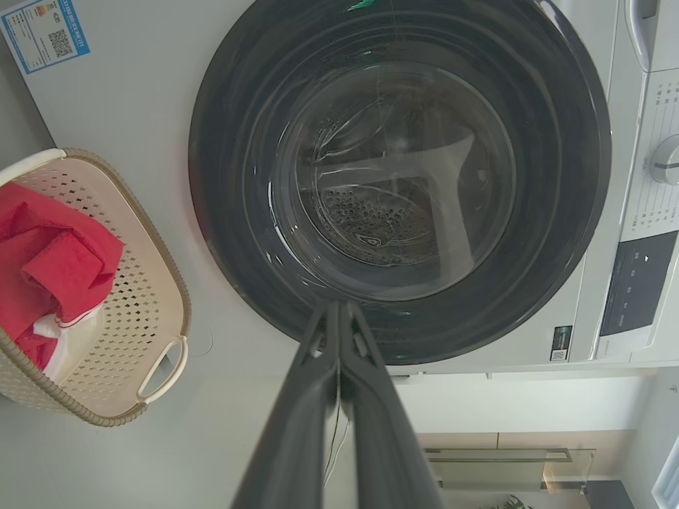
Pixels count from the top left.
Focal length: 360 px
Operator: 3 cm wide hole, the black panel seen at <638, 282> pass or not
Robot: No
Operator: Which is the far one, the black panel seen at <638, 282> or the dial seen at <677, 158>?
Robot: The black panel
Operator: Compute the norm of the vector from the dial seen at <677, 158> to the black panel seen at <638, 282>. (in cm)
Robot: About 15.0 cm
